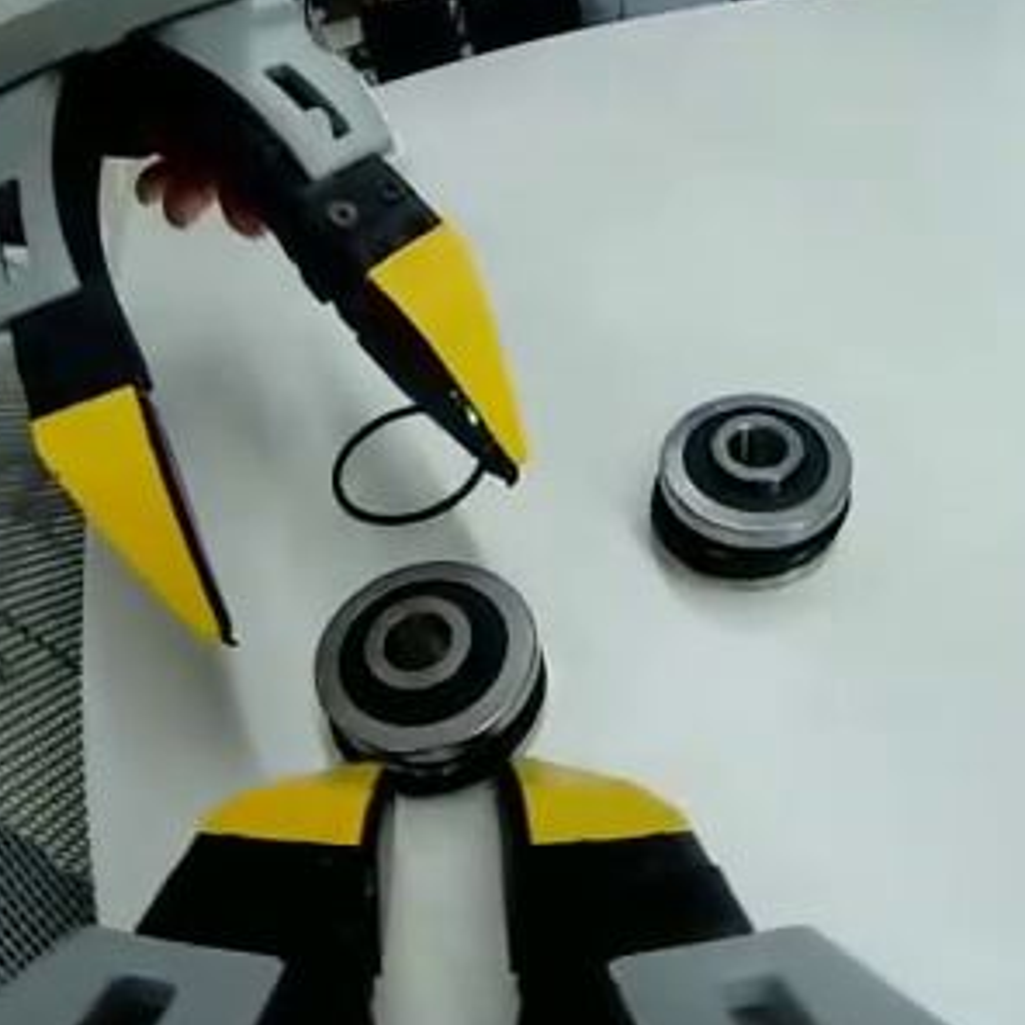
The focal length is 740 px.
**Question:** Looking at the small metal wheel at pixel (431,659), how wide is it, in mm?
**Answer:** My estimate is 39 millimetres.

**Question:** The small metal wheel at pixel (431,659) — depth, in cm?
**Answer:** The small metal wheel at pixel (431,659) sits about 12.5 centimetres away.

